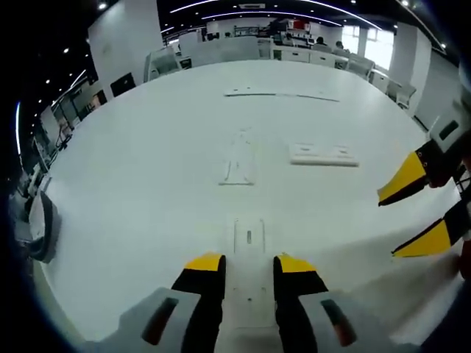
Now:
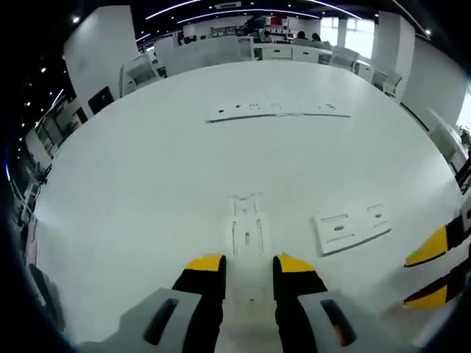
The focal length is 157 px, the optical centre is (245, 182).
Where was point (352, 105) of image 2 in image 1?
[344, 96]
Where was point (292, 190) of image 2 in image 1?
[275, 131]
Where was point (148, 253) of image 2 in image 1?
[167, 161]
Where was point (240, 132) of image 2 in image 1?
[246, 102]
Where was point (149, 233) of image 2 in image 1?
[171, 151]
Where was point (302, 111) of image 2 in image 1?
[296, 94]
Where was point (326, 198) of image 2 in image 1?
[299, 137]
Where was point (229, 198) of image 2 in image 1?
[232, 132]
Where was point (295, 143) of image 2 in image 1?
[284, 110]
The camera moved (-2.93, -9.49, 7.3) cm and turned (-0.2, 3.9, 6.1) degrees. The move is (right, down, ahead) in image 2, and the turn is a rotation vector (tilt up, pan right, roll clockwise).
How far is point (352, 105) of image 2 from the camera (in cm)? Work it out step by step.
Same point in image 1: (344, 96)
Lens distortion: too large to triangulate
Depth by eye ≈ 29.5 cm
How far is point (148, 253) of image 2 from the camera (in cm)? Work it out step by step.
Same point in image 1: (167, 161)
Lens distortion: too large to triangulate
Depth by eye ≈ 13.2 cm
